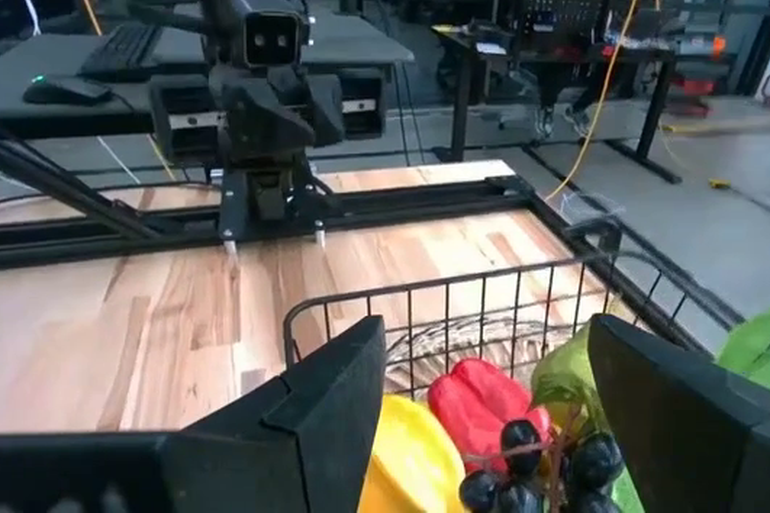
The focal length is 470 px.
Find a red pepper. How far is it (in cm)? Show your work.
Position in the image: (477, 399)
Opposite edges: (451, 437), (522, 386)
Span in the image = sqrt((522 - 451)^2 + (437 - 386)^2) = 87 px
Actual span: about 5.6 cm
Distance = focal length * actual span / span in the image = 470 * 5.6 / 87 = 30.3 cm
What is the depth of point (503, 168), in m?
0.802
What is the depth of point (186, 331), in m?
0.450
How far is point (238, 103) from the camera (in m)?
0.359
